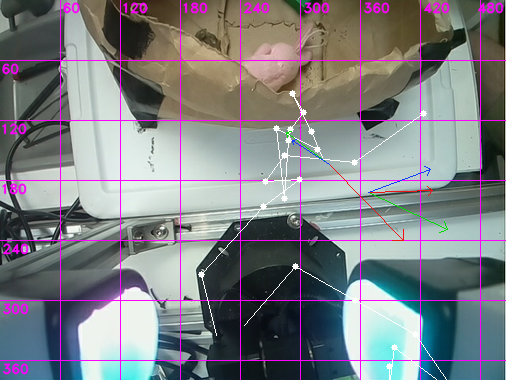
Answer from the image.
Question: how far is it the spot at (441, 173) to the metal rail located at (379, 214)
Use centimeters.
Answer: ~8.5 cm

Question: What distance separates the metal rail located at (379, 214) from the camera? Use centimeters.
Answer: ~27.6 cm

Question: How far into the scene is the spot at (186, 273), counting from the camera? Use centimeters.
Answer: ~27.9 cm

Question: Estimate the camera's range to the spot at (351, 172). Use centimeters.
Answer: ~27.7 cm

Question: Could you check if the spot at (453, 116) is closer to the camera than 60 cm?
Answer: yes

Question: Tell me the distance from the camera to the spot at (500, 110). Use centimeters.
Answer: ~27.4 cm

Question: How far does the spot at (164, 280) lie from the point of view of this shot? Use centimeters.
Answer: ~28.0 cm

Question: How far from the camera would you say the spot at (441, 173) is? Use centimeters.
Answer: ~27.4 cm

